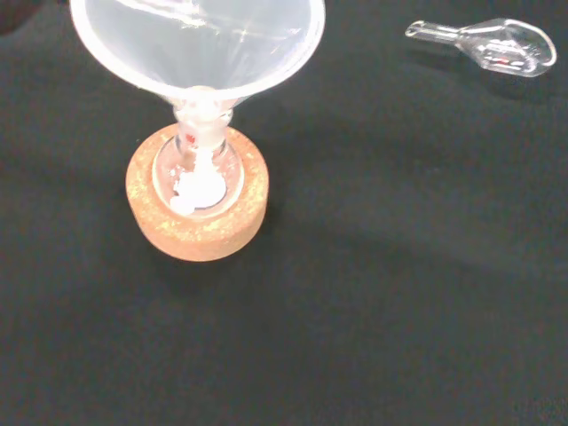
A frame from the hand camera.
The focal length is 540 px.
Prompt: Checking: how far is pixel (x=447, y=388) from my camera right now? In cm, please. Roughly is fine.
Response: Maybe 30 cm.

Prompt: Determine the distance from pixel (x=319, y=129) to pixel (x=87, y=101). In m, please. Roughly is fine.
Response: Around 0.15 m.

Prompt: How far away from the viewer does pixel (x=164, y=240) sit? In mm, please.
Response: 296 mm or so.

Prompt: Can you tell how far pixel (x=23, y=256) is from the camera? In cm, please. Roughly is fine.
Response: The camera is 31 cm from pixel (x=23, y=256).

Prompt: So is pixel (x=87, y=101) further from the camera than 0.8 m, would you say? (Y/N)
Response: N

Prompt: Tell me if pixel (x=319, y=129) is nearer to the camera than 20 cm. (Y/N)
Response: N

